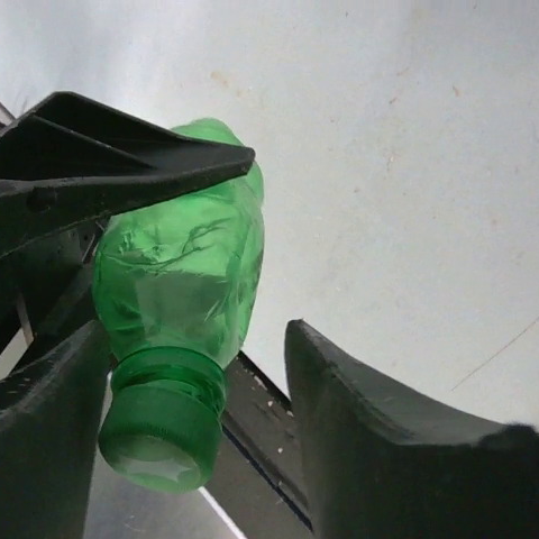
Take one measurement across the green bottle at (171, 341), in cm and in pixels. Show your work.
True span ≈ 9.2 cm
Edge pixels: (160, 490), (183, 195)
Span in pixels = √((183 - 160)² + (490 - 195)²) = 296 px
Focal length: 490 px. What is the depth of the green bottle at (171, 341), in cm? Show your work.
Depth = focal length · true span / span in pixels = 490 · 9.2 / 296 = 15.2 cm
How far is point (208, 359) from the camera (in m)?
0.131
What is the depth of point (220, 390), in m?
0.129
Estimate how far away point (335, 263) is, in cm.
35.2
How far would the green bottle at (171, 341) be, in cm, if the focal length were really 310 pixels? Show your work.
Depth = focal length · true span / span in pixels = 310 · 9.2 / 296 = 9.6 cm
